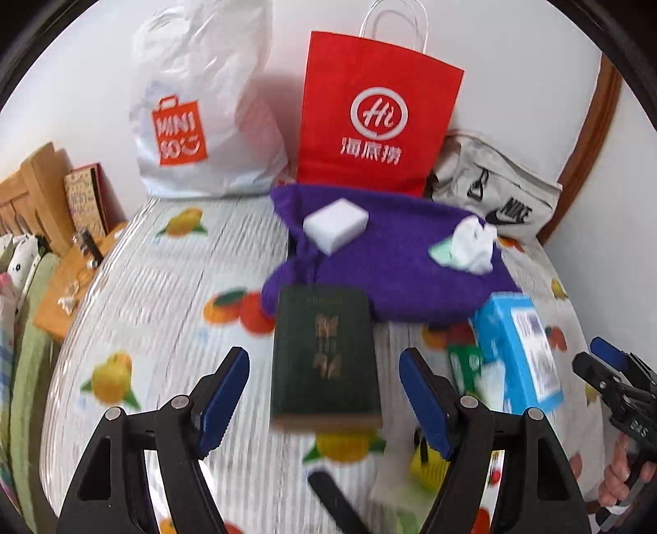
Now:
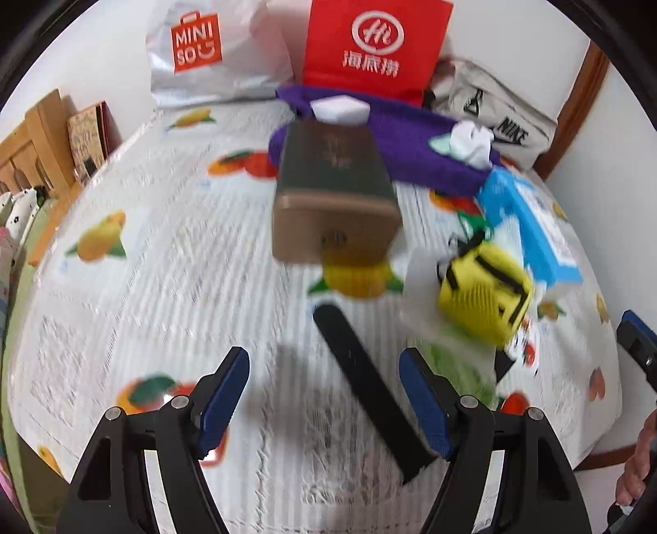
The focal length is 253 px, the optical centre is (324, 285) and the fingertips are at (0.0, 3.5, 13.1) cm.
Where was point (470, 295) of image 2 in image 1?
[436, 469]
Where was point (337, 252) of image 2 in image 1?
[328, 424]
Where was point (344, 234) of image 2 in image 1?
[335, 418]
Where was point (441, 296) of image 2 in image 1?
[412, 467]
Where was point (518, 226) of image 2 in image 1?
[504, 369]
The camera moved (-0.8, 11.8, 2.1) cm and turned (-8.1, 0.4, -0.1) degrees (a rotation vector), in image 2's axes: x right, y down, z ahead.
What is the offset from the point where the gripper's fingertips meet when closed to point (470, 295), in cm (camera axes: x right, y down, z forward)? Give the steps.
Same point in image 1: (436, 469)
Lens distortion: too large to triangulate
Depth by eye: about 14.3 cm
Right of the camera: about 9.4 cm
Down from the camera: about 0.6 cm
Offset = (right, down, depth) - fingertips = (9.4, 0.6, 14.3) - (0.0, 3.5, 13.1) = (9.4, -2.9, 1.2) cm
Between the fingers? no
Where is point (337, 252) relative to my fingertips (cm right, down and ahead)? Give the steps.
Same point in image 1: (328, 424)
Lens distortion: too large to triangulate
Depth by eye: about 17.5 cm
Right of the camera = (x - centre x) * depth / focal length = (337 - 324) * 17.5 / 253 = 0.9 cm
Down from the camera = (y - centre y) * depth / focal length = (252 - 285) * 17.5 / 253 = -2.3 cm
Offset = (right, down, depth) - fingertips = (0.9, -2.3, 17.5) - (0.0, 3.5, 13.1) = (0.9, -5.8, 4.4) cm
Between the fingers? no
